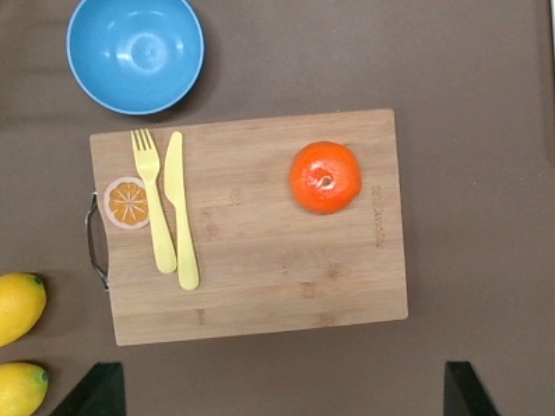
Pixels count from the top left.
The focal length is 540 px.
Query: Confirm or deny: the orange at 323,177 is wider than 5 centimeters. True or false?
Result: True.
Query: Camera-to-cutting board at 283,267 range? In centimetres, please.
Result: Around 60.1 centimeters.
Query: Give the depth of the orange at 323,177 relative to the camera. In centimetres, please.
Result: Around 53.7 centimeters.
